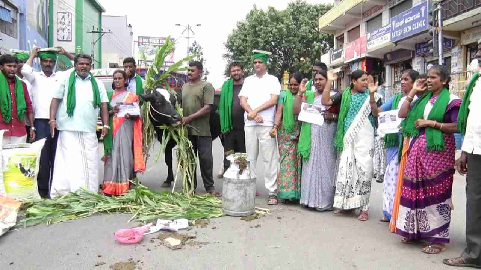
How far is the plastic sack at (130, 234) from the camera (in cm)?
379.3
